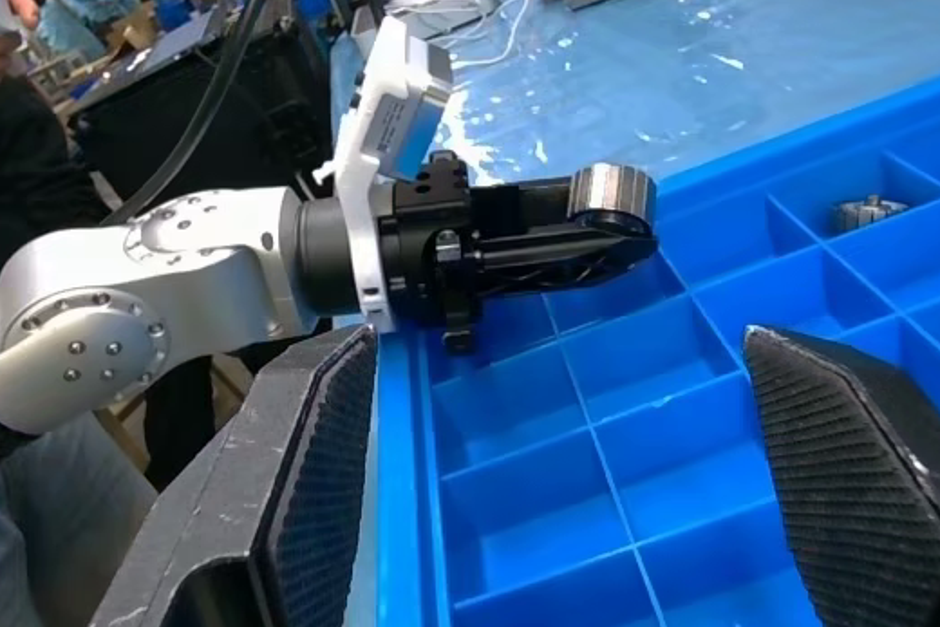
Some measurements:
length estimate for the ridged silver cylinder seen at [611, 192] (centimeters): 3.2
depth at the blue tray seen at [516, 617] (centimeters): 19.9
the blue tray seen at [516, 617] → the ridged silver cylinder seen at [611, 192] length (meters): 0.147
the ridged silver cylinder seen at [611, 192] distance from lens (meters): 0.262
